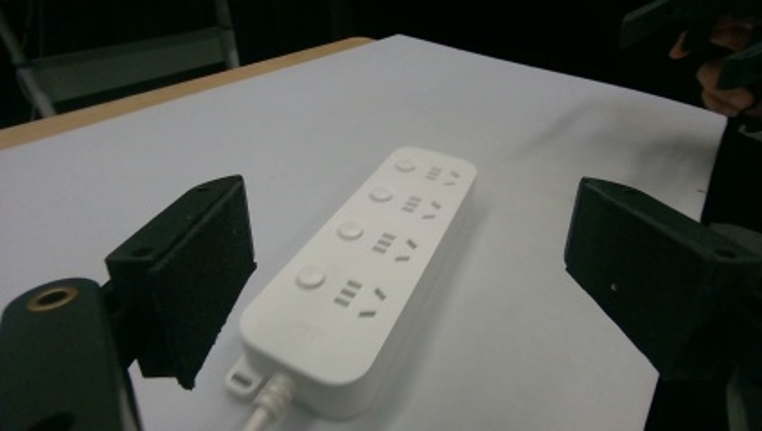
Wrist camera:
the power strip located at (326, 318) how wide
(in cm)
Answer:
7 centimetres
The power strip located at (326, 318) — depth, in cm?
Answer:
19 centimetres
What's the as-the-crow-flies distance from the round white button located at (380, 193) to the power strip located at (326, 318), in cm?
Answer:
11 centimetres
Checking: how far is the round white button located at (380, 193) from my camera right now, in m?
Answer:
0.27 metres
